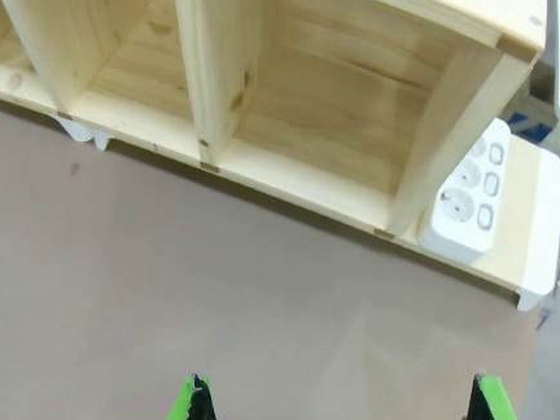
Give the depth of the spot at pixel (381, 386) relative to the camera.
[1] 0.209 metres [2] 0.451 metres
2
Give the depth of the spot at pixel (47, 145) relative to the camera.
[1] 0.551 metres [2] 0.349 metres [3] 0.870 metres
1
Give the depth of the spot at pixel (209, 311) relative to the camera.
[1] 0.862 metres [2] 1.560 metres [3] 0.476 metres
3
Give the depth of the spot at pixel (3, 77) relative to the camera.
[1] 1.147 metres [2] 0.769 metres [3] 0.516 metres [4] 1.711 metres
3
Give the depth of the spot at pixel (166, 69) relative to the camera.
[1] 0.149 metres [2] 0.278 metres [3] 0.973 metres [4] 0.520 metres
4
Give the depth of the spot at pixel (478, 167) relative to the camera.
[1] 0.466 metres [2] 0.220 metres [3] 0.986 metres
1
